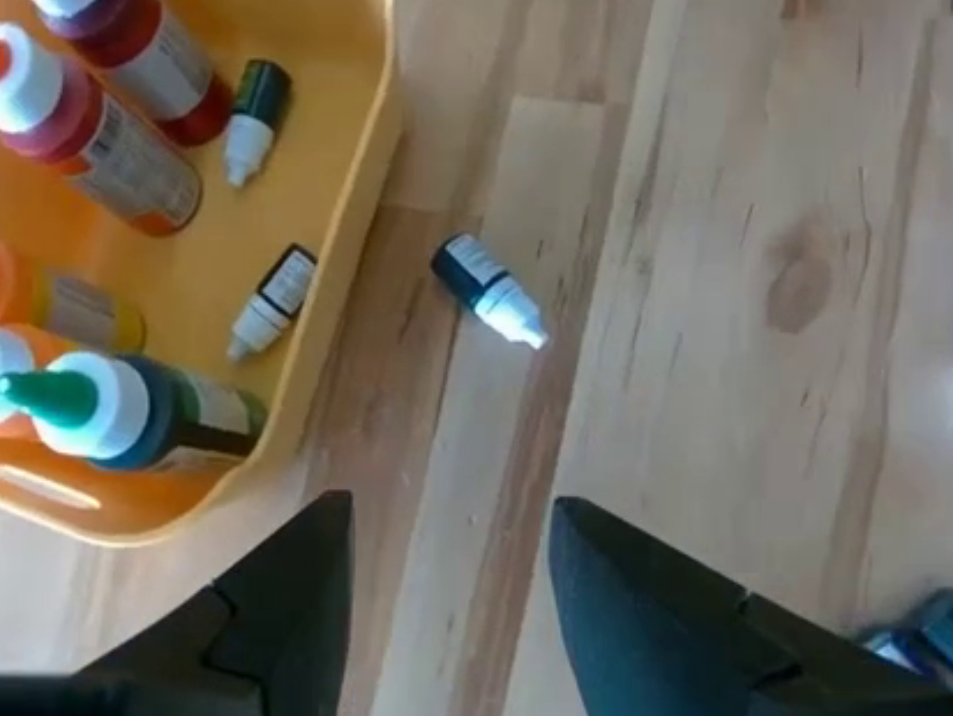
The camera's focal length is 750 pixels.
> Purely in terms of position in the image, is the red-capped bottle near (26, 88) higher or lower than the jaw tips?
The red-capped bottle near (26, 88) is higher in the image.
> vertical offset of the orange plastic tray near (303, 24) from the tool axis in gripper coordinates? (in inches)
You'd move 3.7 inches up.
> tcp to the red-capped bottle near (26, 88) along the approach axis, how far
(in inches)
5.6 inches.
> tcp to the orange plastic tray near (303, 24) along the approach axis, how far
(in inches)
8.7 inches.
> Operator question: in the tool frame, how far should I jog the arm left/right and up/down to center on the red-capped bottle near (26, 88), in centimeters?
Move 12.2 centimeters to the left and 6.8 centimeters up.
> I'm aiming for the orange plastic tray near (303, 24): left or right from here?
From what I can see, left.
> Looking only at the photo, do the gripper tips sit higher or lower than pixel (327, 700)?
In the photo, the gripper tips appear higher than pixel (327, 700).
